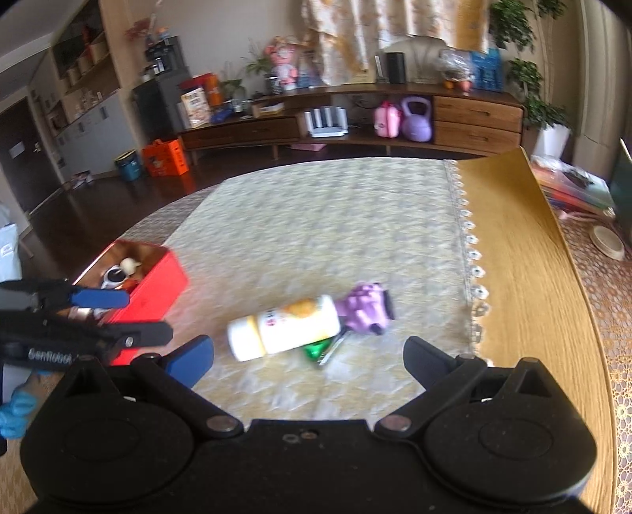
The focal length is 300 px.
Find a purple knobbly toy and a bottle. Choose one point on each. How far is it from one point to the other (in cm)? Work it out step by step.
Purple knobbly toy: at (365, 311), depth ≈ 27.6 cm
Bottle: at (299, 324), depth ≈ 27.9 cm
Gap in the image plane ≈ 6.4 cm
Depth gap = 27.9 - 27.6 = 0.3 cm
Distance = sqrt(gap in the image plane^2 + depth gap^2) = sqrt(6.4^2 + 0.3^2) = 6.4 cm
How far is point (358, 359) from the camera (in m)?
0.281
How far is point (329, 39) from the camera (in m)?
1.378
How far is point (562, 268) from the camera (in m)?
0.302
